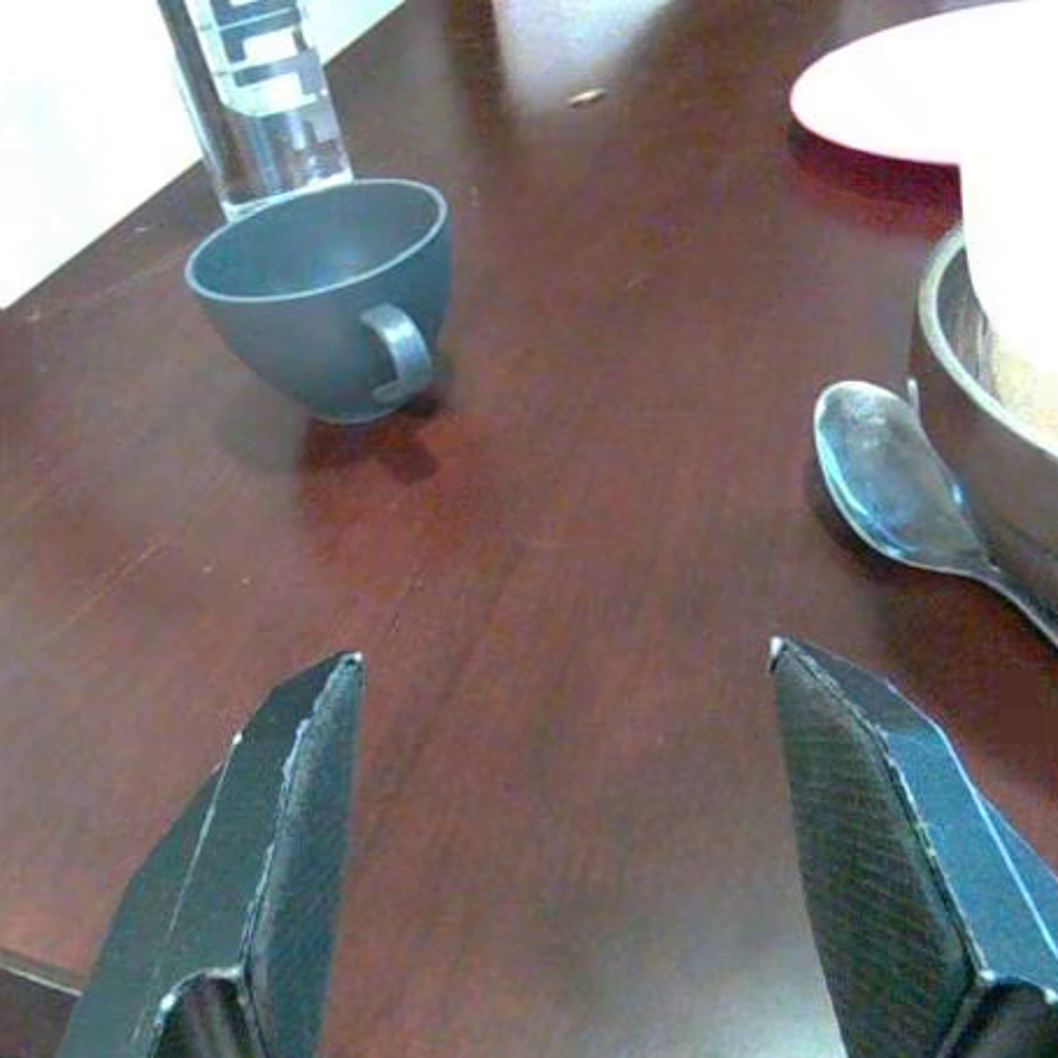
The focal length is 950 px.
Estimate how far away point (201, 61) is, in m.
0.461
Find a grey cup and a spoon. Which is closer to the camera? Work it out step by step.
Grey cup: at (317, 266), depth ~ 38.2 cm
Spoon: at (889, 482), depth ~ 25.9 cm
Depths: 25.9 < 38.2
Closer: spoon
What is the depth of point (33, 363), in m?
0.462
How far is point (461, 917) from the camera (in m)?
0.205
